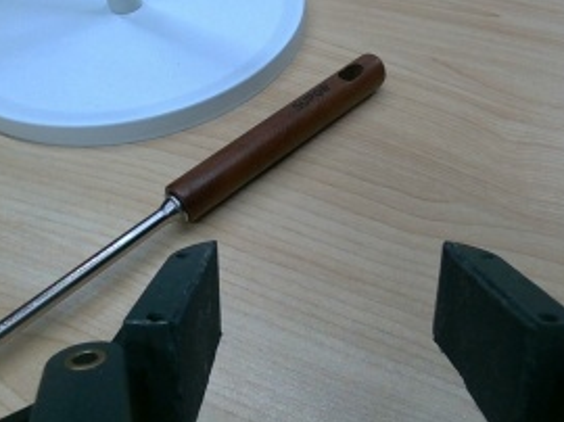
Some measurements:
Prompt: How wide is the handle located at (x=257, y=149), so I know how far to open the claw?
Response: 1.8 cm

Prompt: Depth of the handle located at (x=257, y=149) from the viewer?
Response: 19.1 cm

